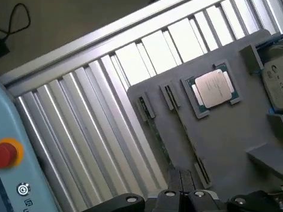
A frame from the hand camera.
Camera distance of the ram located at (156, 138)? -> 32.1 centimeters
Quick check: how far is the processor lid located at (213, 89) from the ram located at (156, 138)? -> 10.0 centimeters
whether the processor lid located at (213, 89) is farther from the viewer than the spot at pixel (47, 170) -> no
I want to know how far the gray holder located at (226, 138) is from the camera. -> 31.0 centimeters
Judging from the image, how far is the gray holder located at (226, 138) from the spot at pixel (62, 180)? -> 23.7 centimeters
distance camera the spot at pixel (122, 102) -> 33.2 centimeters
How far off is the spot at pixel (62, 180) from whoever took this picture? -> 34.2 centimeters
